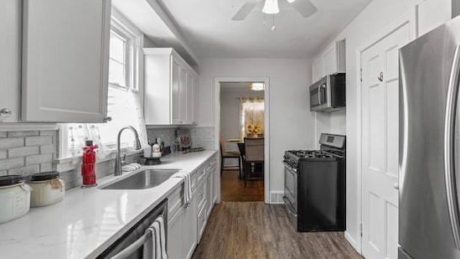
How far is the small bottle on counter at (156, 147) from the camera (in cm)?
263.4
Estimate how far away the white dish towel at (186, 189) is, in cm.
202.7
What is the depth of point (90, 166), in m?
1.67
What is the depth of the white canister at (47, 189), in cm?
124.0
